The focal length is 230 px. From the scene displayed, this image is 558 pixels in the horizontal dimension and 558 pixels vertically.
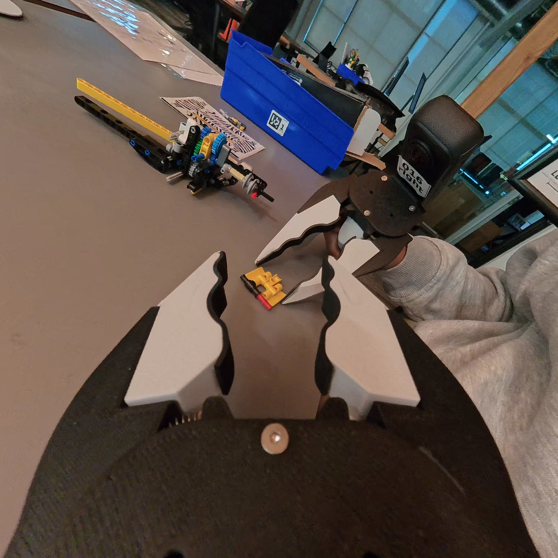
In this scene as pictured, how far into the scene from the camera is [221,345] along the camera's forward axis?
76mm

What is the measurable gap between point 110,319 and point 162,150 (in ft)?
0.629

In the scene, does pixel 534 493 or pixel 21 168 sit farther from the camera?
pixel 21 168

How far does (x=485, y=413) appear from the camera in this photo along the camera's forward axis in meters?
0.186

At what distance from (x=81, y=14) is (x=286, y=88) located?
0.348 meters

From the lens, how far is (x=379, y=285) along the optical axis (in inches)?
13.06

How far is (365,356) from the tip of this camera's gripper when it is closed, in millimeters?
93

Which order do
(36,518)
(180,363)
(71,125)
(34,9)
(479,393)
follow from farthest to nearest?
(34,9) > (71,125) > (479,393) > (180,363) > (36,518)

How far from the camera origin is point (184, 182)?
26.0 cm

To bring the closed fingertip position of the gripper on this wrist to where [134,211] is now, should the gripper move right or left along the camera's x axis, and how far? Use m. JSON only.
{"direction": "left", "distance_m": 0.125}

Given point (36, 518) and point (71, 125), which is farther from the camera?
point (71, 125)

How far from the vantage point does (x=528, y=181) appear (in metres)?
0.553

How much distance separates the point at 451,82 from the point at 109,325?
7.171 meters

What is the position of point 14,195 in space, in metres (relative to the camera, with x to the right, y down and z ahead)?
(-0.179, -0.056, 0.158)

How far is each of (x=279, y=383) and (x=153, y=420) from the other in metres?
0.130

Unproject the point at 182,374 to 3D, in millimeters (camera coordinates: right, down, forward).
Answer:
(-28, 27, 67)

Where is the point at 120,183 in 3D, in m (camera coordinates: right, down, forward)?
(-0.144, -0.087, 0.213)

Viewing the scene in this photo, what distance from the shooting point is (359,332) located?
3.20 inches

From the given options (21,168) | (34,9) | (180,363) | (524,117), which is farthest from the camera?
(524,117)

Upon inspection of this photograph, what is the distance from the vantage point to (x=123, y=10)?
19.57 inches

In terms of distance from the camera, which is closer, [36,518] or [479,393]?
[36,518]

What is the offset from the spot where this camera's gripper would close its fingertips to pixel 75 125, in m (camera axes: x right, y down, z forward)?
(-0.196, -0.133, 0.073)

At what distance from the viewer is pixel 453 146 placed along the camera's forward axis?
5.73 inches

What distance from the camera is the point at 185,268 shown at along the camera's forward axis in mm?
194

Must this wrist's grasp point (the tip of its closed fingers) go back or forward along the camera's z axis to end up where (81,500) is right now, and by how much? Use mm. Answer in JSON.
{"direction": "back", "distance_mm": 109}

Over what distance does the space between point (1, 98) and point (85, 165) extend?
0.088 metres

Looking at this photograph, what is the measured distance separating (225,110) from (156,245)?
15.80 inches
